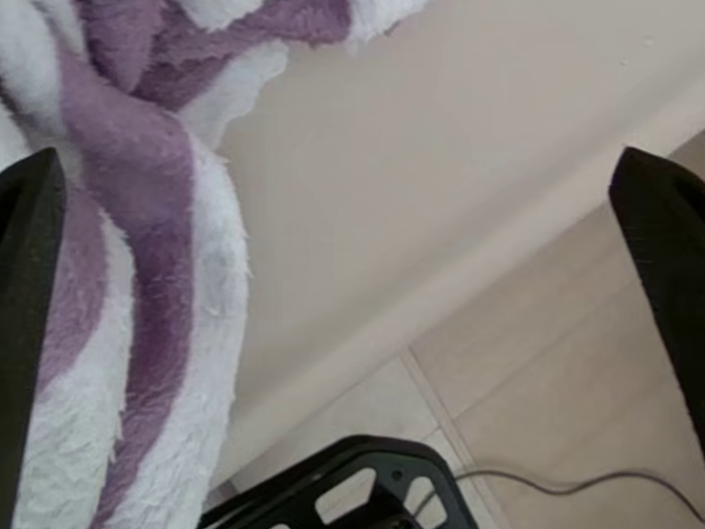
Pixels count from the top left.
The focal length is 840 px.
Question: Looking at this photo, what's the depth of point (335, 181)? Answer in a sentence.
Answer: It's about 23 cm away.

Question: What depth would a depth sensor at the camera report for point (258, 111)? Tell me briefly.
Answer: Roughly 21 cm.

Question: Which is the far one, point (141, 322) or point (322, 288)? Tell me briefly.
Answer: Looks like point (322, 288).

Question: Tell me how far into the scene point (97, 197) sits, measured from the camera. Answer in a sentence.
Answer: The depth is 16 cm.

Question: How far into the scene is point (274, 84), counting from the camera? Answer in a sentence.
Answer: Its depth is about 21 cm.

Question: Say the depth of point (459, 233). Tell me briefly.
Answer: 25 cm or so.

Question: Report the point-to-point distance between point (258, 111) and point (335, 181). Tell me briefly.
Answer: Just about 3 cm.

